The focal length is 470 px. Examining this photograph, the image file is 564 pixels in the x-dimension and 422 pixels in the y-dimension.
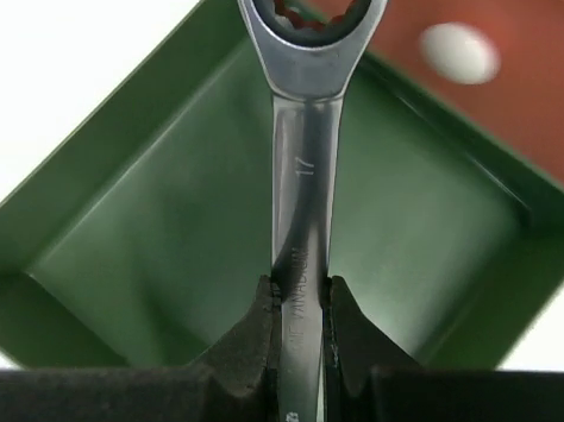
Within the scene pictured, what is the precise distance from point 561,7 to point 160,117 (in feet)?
0.576

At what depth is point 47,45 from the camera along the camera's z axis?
0.246 m

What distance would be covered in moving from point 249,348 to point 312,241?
43 millimetres

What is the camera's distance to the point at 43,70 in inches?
9.61

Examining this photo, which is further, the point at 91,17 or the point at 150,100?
the point at 91,17

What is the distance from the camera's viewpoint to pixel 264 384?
7.5 centimetres

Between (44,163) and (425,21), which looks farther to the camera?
(44,163)

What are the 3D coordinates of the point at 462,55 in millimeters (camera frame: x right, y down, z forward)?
(52, -45, 133)

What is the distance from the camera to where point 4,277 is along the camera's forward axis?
20.5cm

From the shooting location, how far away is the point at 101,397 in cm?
3.4

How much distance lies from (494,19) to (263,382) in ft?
0.341

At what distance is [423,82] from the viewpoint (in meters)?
0.163

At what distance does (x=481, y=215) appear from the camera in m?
0.237

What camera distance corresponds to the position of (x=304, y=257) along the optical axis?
126 mm

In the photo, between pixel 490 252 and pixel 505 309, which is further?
pixel 490 252

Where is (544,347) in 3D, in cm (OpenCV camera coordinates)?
(13.6, 7.1, 23.2)

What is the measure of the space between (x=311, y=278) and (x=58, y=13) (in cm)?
21.0

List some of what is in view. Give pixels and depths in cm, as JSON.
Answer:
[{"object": "open green drawer", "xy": [210, 225], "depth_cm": 23.4}, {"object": "silver wrench", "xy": [306, 140], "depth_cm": 11.2}]
